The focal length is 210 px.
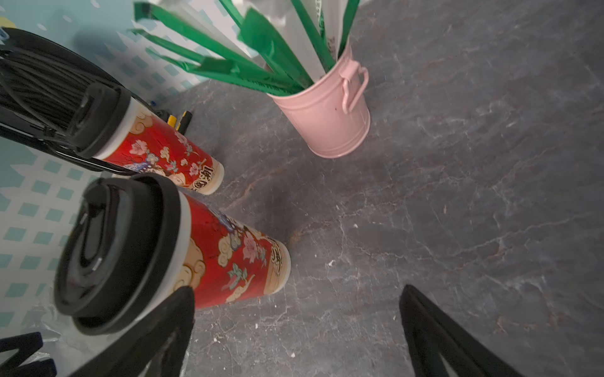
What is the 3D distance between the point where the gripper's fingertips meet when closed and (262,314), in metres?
0.186

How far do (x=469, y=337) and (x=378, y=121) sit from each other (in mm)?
241

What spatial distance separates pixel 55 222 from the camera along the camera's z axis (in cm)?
60.2

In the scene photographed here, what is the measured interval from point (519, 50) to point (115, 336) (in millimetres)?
651

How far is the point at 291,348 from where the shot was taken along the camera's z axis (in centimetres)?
22.1

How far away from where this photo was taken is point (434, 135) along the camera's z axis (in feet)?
0.758

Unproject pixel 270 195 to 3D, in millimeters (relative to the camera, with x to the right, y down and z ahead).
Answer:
(-39, 17, 308)

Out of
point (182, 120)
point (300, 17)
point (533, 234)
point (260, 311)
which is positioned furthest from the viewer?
point (182, 120)

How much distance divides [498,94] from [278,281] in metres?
0.294

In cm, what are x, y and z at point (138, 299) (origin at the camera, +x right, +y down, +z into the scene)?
(-8.0, 5.5, 10.7)

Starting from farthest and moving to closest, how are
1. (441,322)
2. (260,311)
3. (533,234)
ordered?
1. (260,311)
2. (533,234)
3. (441,322)

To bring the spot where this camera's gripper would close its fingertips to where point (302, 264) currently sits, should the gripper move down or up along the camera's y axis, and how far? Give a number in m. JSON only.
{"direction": "down", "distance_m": 0.040}

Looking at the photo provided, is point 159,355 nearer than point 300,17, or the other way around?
point 159,355

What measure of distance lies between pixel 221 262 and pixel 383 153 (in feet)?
0.671

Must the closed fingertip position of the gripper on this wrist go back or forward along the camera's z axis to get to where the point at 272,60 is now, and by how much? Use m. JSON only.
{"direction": "forward", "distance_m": 0.034}

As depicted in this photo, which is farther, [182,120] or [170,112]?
[170,112]

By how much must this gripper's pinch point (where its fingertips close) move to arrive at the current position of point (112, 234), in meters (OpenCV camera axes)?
(-0.101, -0.024, 0.019)

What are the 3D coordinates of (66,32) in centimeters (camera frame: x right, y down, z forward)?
(-54.9, -33.3, 50.1)

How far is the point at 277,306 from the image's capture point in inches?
9.65

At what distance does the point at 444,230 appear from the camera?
7.76 inches

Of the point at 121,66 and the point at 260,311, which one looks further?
the point at 121,66

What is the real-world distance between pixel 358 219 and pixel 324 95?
0.129m

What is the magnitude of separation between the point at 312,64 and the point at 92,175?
0.864m

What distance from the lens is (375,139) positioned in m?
0.263

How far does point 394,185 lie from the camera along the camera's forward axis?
23.3cm

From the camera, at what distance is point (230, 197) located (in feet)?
1.134

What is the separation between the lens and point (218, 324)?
0.272 meters
